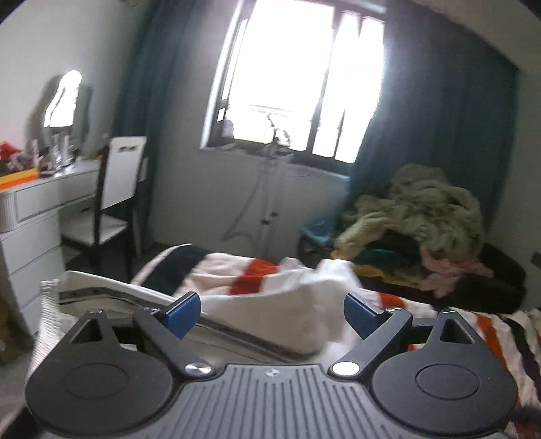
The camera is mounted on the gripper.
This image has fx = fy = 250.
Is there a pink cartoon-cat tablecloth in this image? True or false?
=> False.
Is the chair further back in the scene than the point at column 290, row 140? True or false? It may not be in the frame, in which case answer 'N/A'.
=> False.
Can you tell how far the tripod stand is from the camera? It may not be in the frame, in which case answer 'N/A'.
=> About 1.76 m.
